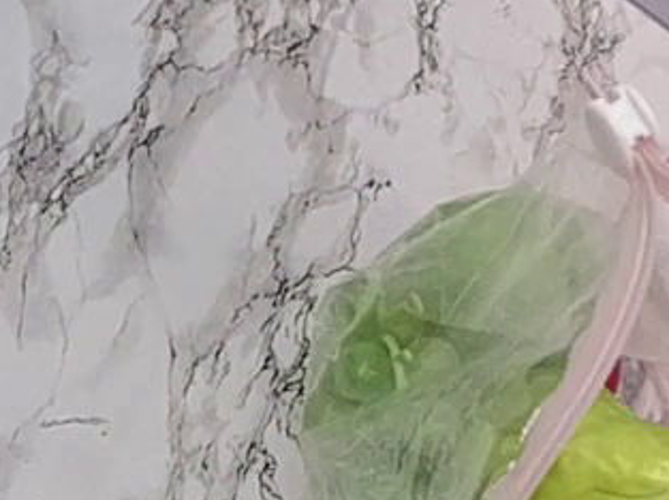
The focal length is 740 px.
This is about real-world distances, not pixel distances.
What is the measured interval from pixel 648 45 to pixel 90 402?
472 mm

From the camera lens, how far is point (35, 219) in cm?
29.3

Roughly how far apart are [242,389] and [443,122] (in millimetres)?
189

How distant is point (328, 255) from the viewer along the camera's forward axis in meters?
0.35

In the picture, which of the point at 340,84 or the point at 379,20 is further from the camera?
the point at 379,20

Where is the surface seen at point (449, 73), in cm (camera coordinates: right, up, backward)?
(6.9, 10.1, -42.0)

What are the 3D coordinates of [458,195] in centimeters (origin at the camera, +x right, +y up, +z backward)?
(6.7, 2.9, -39.6)

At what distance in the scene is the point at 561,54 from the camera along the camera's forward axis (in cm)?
47.1

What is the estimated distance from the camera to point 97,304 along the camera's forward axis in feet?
0.97

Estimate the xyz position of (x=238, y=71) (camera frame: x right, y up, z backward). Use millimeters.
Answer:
(-47, 89, -357)

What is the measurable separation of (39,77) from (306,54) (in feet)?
0.46

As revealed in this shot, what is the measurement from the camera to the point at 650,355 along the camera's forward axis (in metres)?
0.43

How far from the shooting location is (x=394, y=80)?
40.0 cm

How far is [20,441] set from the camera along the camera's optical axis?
268 millimetres

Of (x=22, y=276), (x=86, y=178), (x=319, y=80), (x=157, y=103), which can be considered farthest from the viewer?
(x=319, y=80)

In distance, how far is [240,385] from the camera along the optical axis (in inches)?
12.42

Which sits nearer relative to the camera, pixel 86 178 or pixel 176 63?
pixel 86 178

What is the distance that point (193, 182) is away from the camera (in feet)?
1.08

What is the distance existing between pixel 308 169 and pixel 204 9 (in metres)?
0.10

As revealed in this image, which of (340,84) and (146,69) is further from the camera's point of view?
(340,84)

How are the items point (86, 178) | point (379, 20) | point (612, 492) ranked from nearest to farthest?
1. point (612, 492)
2. point (86, 178)
3. point (379, 20)

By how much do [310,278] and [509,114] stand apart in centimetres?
17.4

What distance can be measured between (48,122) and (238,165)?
0.299 ft
